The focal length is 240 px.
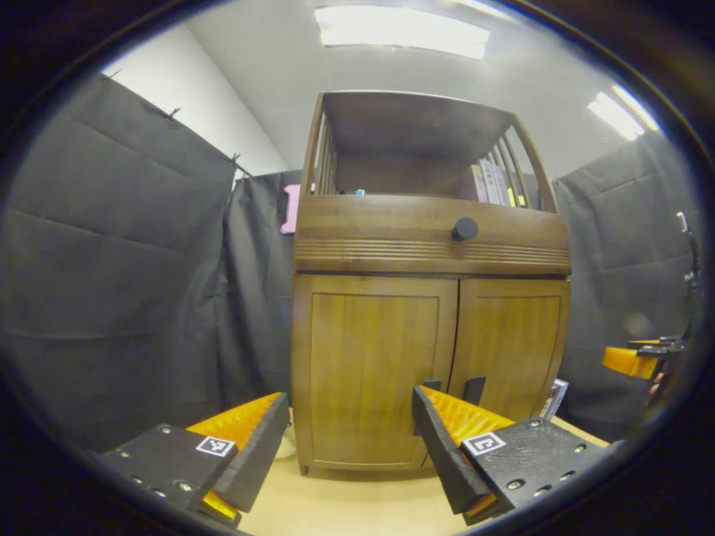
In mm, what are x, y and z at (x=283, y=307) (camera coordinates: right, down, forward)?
(-305, 187, 938)

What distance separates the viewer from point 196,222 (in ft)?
3.248

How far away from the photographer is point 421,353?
293 mm

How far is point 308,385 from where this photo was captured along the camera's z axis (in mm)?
280

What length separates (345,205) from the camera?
319 mm

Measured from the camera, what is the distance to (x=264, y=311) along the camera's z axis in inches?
36.85

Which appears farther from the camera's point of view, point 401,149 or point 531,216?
point 401,149

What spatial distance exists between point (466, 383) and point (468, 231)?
0.800 ft

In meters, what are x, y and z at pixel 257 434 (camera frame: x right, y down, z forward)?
(-0.046, 0.090, 0.079)

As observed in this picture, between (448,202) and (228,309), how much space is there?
0.983 meters

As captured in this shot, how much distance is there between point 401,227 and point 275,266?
0.790 meters

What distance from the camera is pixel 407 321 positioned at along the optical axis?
29.8cm

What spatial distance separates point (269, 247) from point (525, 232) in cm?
97.1

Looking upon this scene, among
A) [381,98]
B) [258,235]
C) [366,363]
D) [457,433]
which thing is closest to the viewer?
[457,433]

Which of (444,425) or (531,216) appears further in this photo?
(531,216)

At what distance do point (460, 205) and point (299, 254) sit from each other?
0.251 meters

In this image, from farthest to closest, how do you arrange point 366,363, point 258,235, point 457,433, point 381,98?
point 258,235 → point 381,98 → point 366,363 → point 457,433

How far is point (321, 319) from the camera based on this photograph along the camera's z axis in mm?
294

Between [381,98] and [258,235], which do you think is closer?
[381,98]

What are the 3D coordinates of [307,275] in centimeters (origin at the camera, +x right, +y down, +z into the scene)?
(-6.5, 1.0, 30.2)

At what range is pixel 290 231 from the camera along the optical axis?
1.028 m

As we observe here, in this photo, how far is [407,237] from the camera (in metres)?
0.313

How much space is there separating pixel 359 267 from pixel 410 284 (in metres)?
0.070
